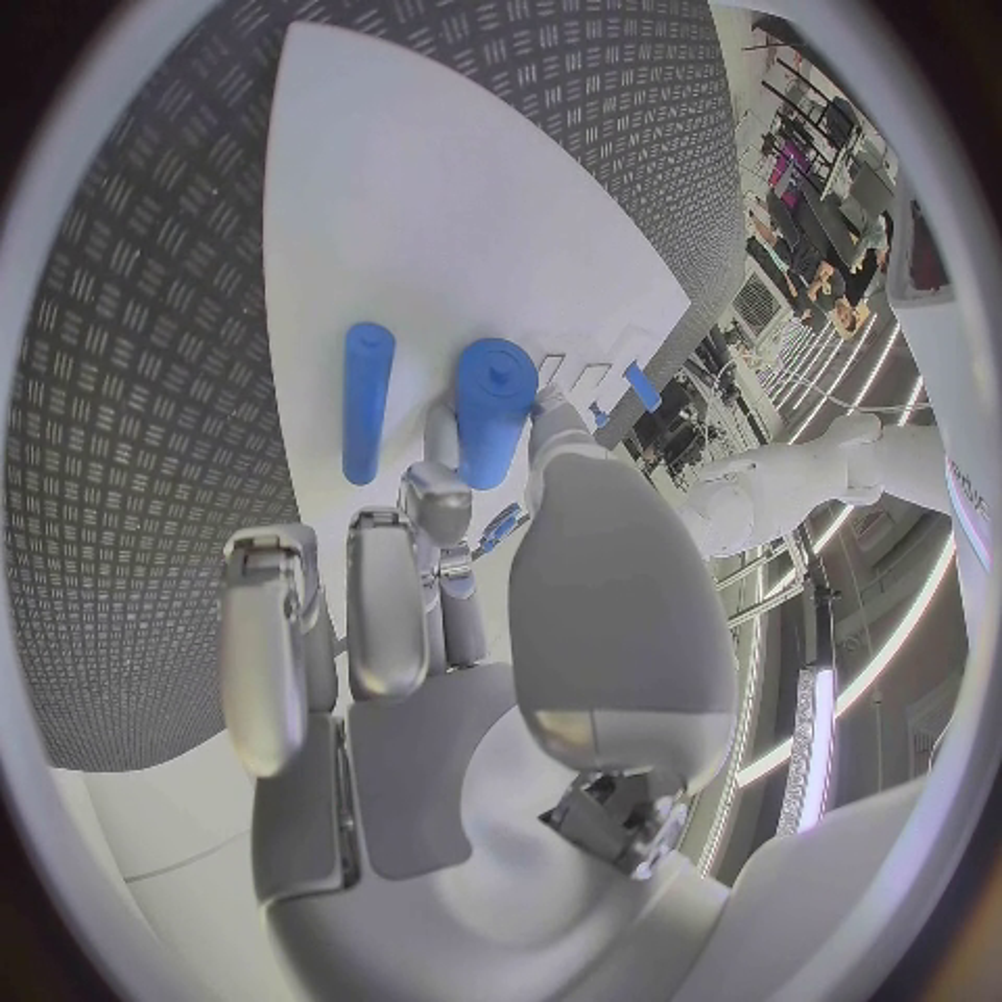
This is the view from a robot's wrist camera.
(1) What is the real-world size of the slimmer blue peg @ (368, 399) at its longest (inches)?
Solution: 1.9 in
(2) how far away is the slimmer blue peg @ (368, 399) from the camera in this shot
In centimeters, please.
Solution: 7.4 cm
